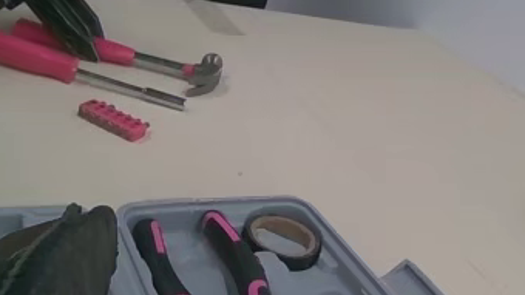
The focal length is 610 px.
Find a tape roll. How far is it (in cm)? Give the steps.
Position in the image: (284, 237)
Opposite edges: (249, 221), (317, 257)
Size in pixels = √((317 − 249)² + (257 − 221)²) = 77 px
True size ≈ 4.3 cm
Depth = focal length × true size ÷ size in pixels = 610 × 4.3 ÷ 77 = 34.1 cm
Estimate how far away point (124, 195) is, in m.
0.35
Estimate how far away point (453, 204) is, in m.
0.47
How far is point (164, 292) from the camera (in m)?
0.27
